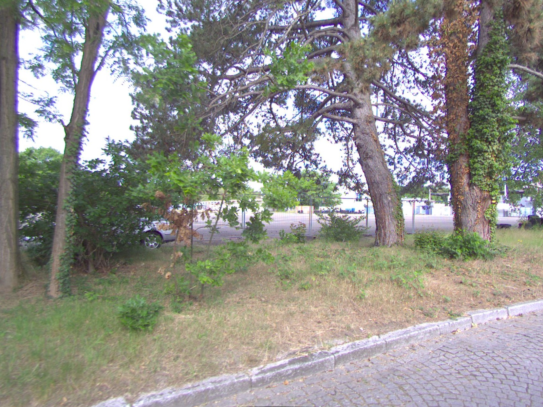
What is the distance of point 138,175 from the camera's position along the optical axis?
6.61m

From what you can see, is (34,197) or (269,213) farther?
(34,197)

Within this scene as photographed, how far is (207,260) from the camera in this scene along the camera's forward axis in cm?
776

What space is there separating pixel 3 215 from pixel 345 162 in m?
12.4

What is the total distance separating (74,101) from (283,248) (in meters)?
6.29

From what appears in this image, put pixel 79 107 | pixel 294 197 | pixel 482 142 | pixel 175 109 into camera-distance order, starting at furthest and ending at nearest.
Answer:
pixel 482 142 > pixel 79 107 > pixel 294 197 > pixel 175 109

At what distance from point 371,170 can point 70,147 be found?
7.76 metres

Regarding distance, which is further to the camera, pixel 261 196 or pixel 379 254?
pixel 379 254

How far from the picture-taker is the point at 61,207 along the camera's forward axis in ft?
15.6

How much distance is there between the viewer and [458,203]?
27.9ft

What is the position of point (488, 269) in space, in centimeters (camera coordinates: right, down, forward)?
(446, 129, 678)

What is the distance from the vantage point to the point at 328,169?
16.2 metres

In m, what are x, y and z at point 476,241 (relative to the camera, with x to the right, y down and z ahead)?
(4.88, 0.88, 7.88)

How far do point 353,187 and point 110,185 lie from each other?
40.5 feet

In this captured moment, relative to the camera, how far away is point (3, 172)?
468 cm

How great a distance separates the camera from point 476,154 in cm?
825

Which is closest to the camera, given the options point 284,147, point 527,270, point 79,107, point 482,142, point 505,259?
point 79,107

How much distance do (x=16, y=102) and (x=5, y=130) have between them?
400 millimetres

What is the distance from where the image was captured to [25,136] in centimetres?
726

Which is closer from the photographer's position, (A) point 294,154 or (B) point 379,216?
(B) point 379,216

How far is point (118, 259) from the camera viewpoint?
24.8ft

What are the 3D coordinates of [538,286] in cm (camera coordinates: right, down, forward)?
(492, 146, 607)

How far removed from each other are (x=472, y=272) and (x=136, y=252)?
7460 mm
